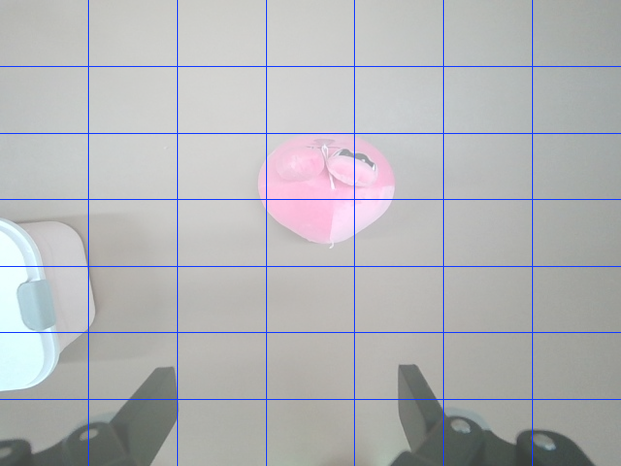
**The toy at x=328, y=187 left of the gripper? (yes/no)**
No

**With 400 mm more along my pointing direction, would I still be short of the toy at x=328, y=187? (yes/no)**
No

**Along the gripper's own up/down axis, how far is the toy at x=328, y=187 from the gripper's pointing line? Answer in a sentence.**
For the arm to point straight at the toy at x=328, y=187, its up/down shift in the gripper's own frame is 82 mm up.

